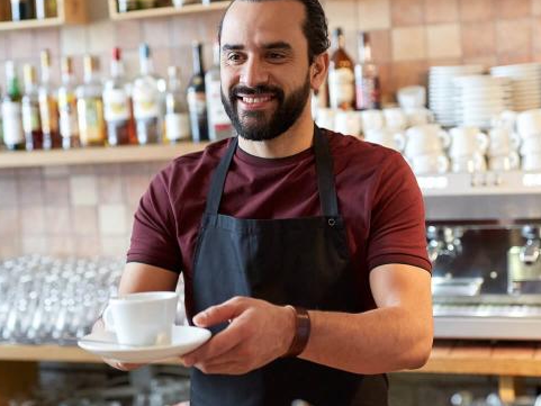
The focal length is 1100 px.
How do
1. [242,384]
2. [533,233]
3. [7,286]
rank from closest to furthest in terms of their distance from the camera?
[242,384] → [533,233] → [7,286]

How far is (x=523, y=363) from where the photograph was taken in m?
3.05

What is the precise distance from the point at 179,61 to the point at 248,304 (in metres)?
2.33

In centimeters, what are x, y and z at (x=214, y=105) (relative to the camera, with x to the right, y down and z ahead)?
(-19, -33, 366)

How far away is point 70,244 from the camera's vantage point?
4.19m

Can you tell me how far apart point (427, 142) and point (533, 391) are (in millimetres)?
863

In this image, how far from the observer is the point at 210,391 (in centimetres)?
219

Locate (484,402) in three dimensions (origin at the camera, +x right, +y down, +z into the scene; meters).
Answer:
(0.22, 0.21, 1.16)

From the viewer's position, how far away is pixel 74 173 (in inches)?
164

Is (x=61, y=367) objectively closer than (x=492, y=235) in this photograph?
No

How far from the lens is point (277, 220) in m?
2.22

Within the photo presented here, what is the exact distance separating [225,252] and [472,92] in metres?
1.41

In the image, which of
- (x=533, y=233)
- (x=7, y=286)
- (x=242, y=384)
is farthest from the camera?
(x=7, y=286)

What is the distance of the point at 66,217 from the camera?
4.19 meters

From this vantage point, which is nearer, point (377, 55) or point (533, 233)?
point (533, 233)

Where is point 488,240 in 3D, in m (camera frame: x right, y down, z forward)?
(0.63, 0.11, 3.18)

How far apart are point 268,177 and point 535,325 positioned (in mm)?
1148

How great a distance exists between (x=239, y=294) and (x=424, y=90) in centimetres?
160

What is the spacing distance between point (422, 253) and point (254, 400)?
0.43 metres

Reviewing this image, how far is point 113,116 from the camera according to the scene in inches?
152

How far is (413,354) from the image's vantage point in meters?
2.00

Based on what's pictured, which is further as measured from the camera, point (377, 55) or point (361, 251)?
point (377, 55)

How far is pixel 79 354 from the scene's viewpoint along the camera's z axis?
3.46 metres
